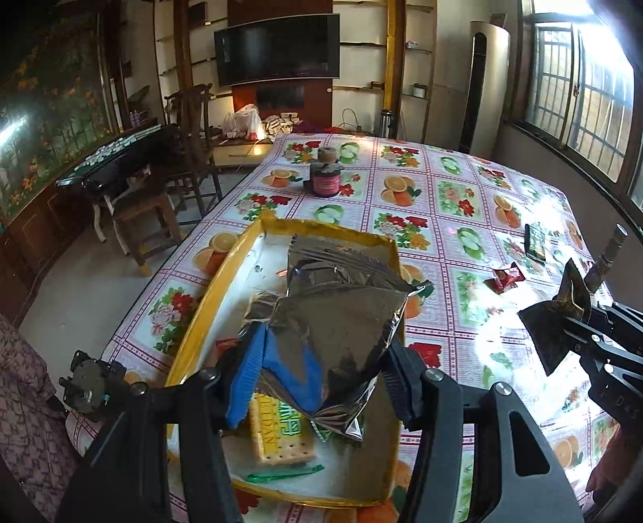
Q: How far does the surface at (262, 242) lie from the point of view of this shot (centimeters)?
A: That's 32.7 cm.
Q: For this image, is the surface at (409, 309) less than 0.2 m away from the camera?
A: nope
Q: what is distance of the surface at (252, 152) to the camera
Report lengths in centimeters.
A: Around 204.1 cm.
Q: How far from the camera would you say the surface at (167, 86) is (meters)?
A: Estimated at 1.881 m.
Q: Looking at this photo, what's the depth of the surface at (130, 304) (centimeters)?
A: 113.4 cm from the camera.
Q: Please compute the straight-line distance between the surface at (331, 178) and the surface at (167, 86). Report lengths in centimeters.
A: Around 297.3 cm, point to point.
